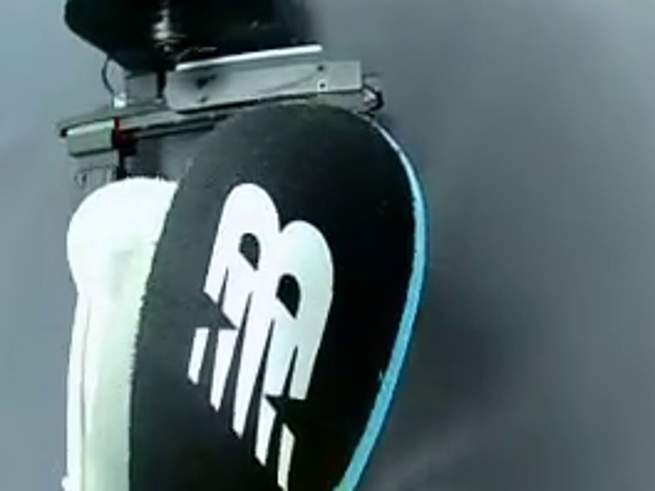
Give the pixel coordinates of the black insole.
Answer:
[266,318]

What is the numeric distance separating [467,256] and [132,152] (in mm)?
157

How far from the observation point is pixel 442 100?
25.3 centimetres

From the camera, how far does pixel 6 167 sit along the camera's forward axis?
268 millimetres

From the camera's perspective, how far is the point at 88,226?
0.13 meters

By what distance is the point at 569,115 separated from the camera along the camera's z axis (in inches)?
9.69

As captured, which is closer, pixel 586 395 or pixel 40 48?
pixel 586 395

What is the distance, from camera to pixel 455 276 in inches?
8.94

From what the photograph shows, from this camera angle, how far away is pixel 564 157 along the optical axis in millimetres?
240

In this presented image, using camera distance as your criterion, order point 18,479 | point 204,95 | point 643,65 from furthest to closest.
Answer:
point 643,65
point 18,479
point 204,95

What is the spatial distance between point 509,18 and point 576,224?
4.93 inches

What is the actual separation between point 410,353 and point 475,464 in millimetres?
56

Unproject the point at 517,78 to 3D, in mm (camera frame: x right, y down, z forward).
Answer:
(99, -90, 254)

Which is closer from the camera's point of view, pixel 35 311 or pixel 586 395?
pixel 586 395

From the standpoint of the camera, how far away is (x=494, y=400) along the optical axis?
8.26 inches

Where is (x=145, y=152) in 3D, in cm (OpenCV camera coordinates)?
(-9.4, -5.0, 25.8)

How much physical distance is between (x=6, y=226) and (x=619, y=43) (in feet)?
1.20

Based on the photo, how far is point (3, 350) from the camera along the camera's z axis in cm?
23.5
